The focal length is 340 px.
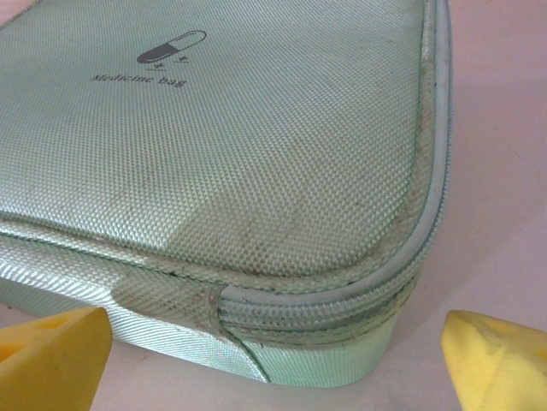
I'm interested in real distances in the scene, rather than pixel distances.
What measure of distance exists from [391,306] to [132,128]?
107 mm

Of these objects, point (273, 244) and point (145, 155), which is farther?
point (145, 155)

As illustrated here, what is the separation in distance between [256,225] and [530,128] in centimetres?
22.3

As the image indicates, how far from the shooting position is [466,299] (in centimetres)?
15.8

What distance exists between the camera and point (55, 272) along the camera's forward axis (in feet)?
0.327

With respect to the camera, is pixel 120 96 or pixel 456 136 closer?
pixel 120 96

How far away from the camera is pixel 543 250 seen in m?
0.167

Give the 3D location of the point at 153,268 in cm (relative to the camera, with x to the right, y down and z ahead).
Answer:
(-3.2, 1.7, 9.0)

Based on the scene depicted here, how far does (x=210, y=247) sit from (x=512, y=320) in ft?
0.472

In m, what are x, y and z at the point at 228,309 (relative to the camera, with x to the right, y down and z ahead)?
(-0.011, 0.026, 0.082)

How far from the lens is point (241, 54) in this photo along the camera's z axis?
14.9 cm

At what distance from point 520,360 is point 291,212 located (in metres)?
0.058

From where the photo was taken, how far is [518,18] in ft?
0.987

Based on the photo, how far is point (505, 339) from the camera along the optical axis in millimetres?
72

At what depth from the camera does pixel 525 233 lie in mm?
174

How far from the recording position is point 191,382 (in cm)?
15.2

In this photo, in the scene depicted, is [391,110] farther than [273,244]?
Yes

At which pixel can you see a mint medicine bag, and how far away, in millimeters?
(256,154), 105 millimeters
